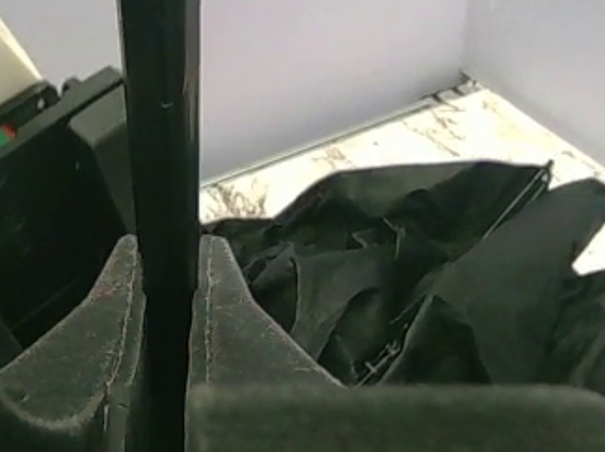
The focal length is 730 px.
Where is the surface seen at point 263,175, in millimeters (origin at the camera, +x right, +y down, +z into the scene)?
(-45, -57, 823)

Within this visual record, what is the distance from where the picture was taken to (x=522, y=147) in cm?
83.6

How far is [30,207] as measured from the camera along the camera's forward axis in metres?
0.17

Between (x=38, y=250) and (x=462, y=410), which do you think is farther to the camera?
(x=38, y=250)

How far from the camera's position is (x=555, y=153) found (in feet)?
2.72

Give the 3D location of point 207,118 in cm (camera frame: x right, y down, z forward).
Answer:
(-10.9, -12.3, 82.1)

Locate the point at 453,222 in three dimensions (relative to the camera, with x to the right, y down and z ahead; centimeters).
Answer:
(8.8, -0.3, 44.8)

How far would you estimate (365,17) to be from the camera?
2.763 ft

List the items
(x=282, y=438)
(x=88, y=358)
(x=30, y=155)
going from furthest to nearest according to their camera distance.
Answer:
(x=30, y=155), (x=88, y=358), (x=282, y=438)

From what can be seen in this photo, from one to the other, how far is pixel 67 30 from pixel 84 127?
57.4 cm

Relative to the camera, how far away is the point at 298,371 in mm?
84

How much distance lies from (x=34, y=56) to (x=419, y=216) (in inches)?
16.96

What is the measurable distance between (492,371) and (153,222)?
0.31m

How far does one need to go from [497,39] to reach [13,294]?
80.8 cm

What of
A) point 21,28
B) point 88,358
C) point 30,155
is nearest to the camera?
point 88,358

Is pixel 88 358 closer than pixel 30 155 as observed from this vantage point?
Yes

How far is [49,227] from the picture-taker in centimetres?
17.3

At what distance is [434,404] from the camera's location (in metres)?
0.04

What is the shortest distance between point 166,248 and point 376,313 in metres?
0.30

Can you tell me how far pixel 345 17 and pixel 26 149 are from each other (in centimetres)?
71.5

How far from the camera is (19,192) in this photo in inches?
6.31

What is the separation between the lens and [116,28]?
2.293ft
